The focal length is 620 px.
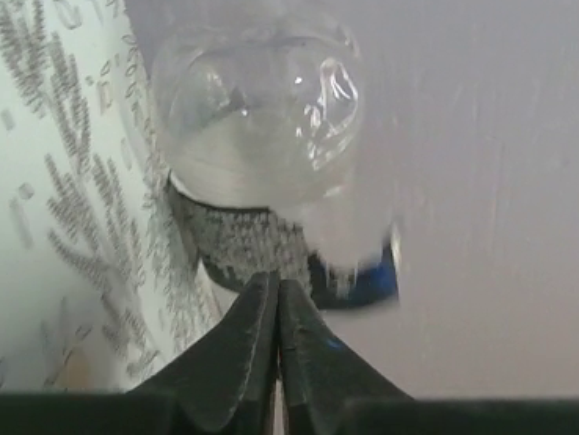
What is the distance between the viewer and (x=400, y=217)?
25.8 cm

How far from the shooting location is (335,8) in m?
0.201

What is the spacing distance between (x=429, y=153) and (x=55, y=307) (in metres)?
0.164

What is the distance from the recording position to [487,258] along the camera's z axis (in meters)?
0.275

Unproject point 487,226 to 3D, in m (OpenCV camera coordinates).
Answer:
(0.084, 0.004, 0.263)

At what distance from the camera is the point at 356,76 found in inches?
8.52

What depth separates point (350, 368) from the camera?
0.296 feet

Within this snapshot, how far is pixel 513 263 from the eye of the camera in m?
0.277

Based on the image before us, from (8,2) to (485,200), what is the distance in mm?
198

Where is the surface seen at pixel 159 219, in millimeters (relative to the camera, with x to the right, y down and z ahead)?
(-38, 0, 180)

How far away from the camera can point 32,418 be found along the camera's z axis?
3.2 cm

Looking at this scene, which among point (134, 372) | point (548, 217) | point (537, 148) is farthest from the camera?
point (548, 217)

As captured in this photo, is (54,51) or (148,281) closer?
(54,51)

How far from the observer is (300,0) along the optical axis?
0.199 metres

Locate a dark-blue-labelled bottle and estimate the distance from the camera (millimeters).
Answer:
(259, 126), 184 millimeters

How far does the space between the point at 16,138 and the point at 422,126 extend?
159 millimetres

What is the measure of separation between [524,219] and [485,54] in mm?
81
